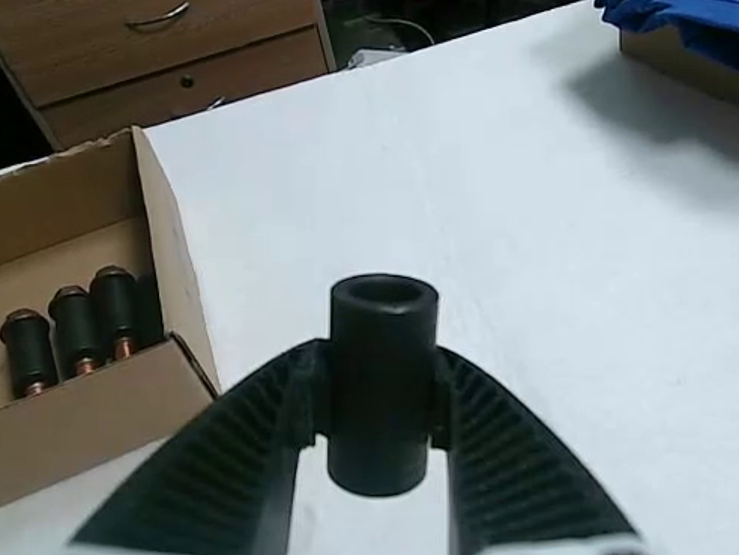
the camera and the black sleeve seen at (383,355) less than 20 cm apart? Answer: Yes.
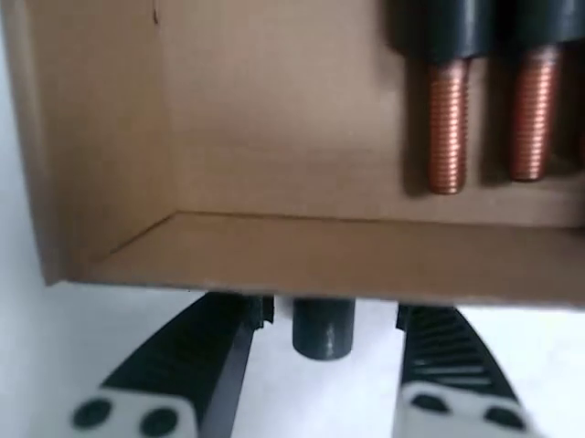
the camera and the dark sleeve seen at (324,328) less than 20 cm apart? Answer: Yes.
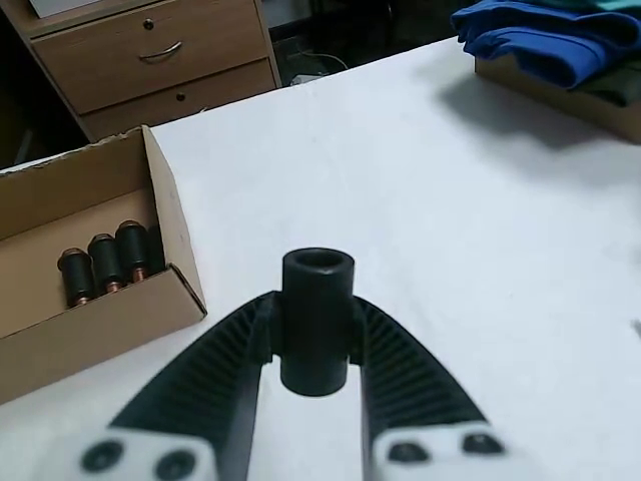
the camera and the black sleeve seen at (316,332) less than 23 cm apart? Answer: Yes.
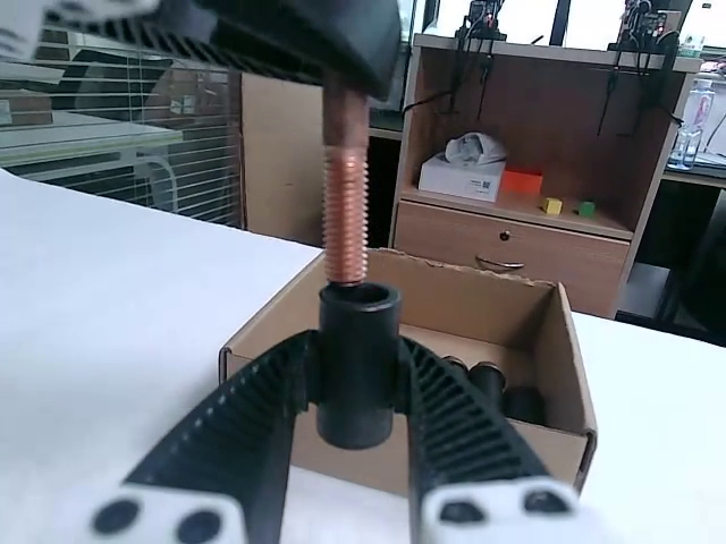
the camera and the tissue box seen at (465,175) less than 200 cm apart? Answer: Yes.
